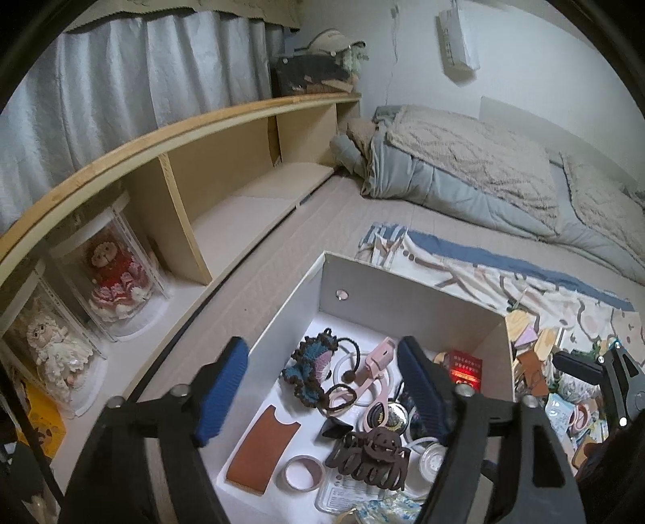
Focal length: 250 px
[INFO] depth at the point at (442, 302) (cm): 28.6
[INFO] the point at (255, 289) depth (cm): 45.1
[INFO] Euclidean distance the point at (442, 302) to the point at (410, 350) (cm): 22.1
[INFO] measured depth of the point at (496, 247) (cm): 55.8
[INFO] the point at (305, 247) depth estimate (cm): 54.4
